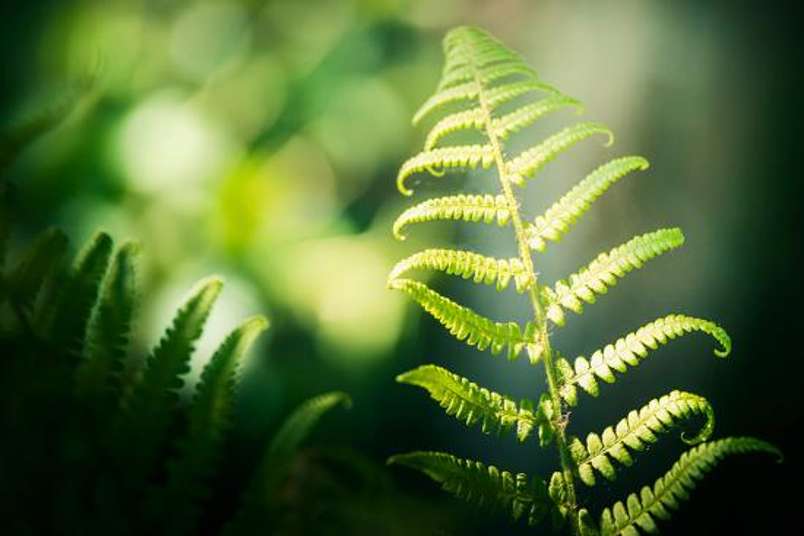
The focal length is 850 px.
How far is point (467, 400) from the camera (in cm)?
31.5
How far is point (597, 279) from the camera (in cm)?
32.8
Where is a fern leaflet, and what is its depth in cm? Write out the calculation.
Pixel: (632, 352)
Endpoints: (562, 381), (712, 322)
Size in pixels = √((712 - 562)² + (381 - 322)²) = 161 px
Actual size ≈ 6.1 cm
Distance = focal length · actual size / size in pixels = 850 · 6.1 / 161 = 32.2 cm
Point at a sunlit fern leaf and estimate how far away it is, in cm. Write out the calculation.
Pixel: (162, 383)
Endpoints: (133, 481), (209, 279)
Size in pixels = √((209 - 133)² + (481 - 279)²) = 216 px
Actual size ≈ 7.8 cm
Distance = focal length · actual size / size in pixels = 850 · 7.8 / 216 = 30.7 cm
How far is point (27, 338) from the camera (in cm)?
30.5
